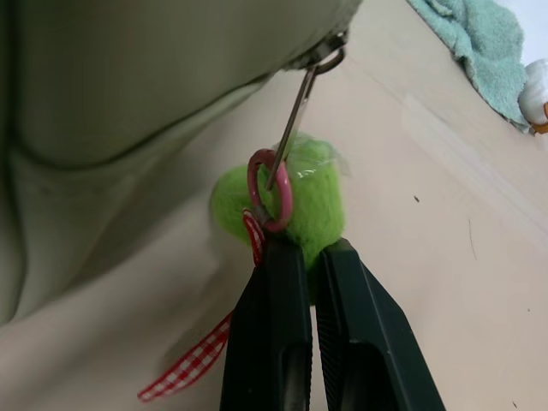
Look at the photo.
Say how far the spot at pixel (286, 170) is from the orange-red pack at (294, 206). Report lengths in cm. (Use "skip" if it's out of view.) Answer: skip
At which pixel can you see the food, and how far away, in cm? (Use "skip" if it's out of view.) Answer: skip
Checking: how far is the spot at pixel (40, 337) from my camera right now? Report lengths in cm. Answer: approximately 8.3 centimetres
Of the spot at pixel (91, 290) and the spot at pixel (336, 288), which is a longer way from the camera? Answer: the spot at pixel (91, 290)
